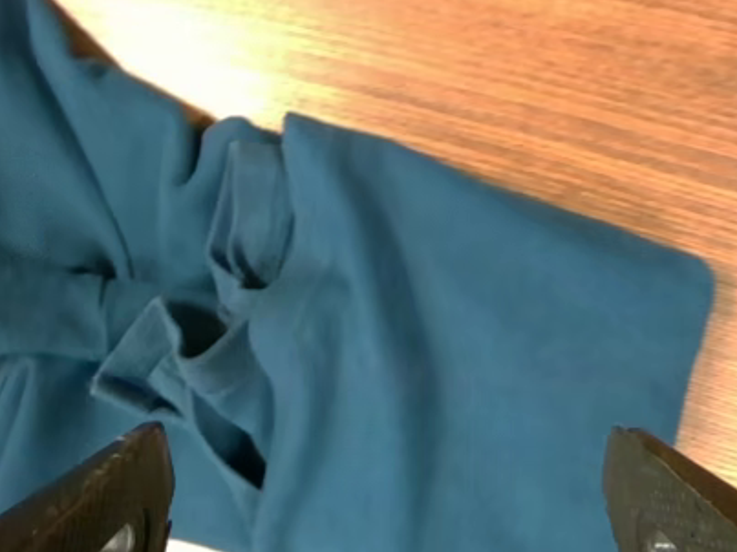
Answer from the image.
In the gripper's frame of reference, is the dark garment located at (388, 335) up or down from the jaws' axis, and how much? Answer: 2.9 inches down
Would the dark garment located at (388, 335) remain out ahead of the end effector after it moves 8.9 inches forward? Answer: no
